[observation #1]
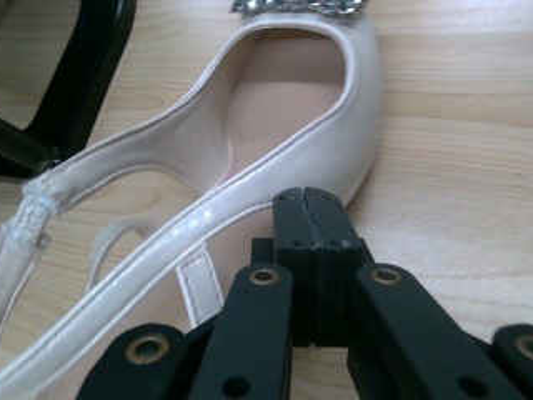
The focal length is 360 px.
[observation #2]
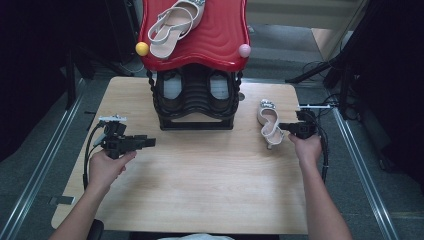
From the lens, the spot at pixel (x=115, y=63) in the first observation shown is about 9.5 inches away.
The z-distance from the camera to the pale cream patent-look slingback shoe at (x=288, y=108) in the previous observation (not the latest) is 7.0 inches.
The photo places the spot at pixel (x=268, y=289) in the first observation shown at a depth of 2.7 inches.
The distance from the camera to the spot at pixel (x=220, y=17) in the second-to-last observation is 8.9 inches.
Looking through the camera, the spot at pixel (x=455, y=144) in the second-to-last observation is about 6.0 inches away.
